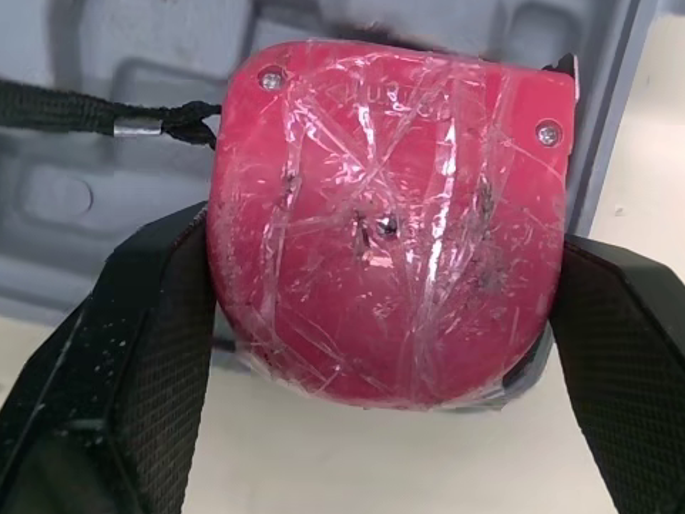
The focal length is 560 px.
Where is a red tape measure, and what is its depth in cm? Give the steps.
Position in the image: (385, 210)
Opposite edges: (208, 213), (562, 238)
Size in the image = √((562 − 208)² + (238 − 213)²) = 355 px
Physical size ≈ 5.6 cm
Distance = focal length × physical size ÷ size in the image = 560 × 5.6 ÷ 355 = 8.8 cm
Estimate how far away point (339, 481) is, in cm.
11.6
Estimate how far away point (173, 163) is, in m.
0.110
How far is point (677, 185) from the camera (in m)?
0.123
